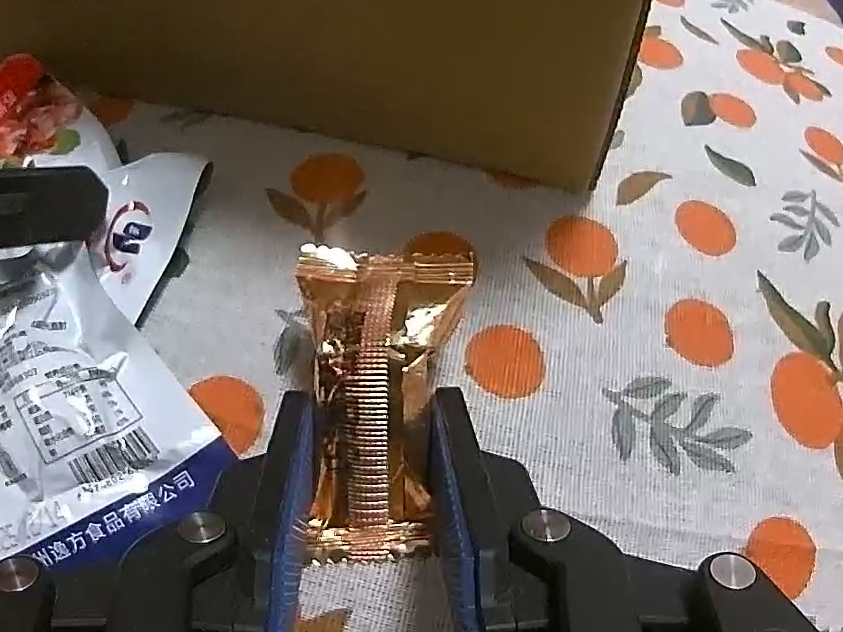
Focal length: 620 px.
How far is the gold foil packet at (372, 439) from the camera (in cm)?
12.3
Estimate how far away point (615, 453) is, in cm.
12.2
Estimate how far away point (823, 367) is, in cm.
13.0
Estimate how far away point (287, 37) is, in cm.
16.3
